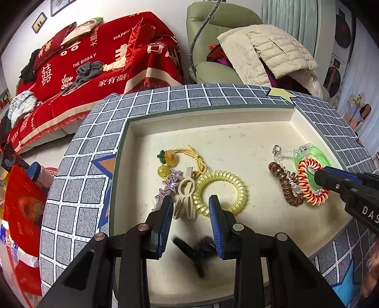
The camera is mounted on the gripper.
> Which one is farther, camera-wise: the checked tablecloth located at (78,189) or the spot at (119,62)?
The spot at (119,62) is the more distant one.
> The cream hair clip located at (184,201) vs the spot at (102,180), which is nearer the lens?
The cream hair clip located at (184,201).
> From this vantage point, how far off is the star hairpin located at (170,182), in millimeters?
It's roughly 146 millimeters from the lens.
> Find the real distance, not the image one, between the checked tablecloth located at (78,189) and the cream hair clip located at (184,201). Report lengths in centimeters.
About 14.8 centimeters apart.
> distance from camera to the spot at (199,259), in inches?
It's roughly 4.2 inches from the lens.
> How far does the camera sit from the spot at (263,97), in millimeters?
288 millimeters.
